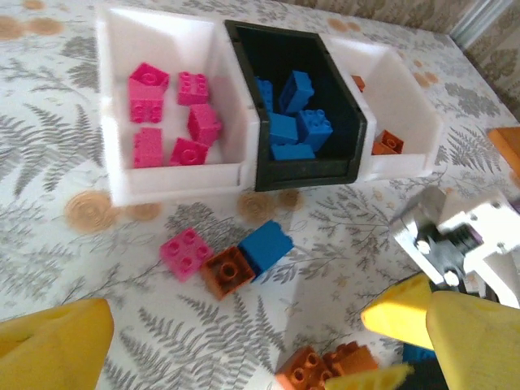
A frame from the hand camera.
Give me the range from the camera to the blue brick located at x=266, y=245. [inches] 10.5
Find the true width of the magenta-pink lego located at x=187, y=251. [inches] 1.3
In the real world, how wide is the pink lego located at x=149, y=81 in inches? 1.3
Is the magenta-pink lego located at x=187, y=251 or is the pink lego located at x=149, y=81 the farther one from the camera? pink lego
